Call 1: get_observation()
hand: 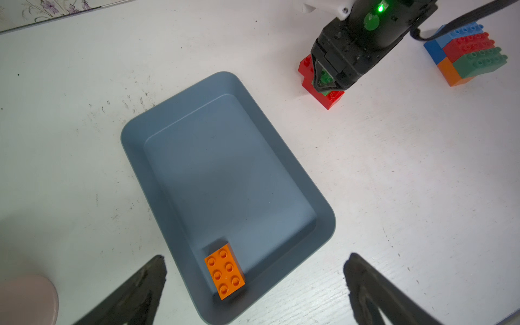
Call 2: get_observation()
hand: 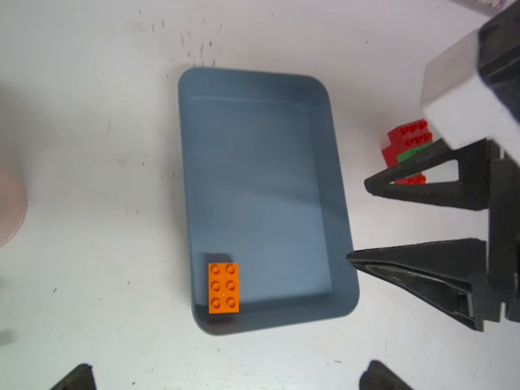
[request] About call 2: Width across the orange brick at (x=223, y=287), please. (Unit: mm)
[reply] ~32 mm.
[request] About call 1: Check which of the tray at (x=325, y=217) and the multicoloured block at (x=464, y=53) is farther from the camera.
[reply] The multicoloured block.
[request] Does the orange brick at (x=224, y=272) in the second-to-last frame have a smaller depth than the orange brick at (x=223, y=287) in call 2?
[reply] Yep.
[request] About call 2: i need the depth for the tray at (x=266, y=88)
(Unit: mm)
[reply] ~338 mm.
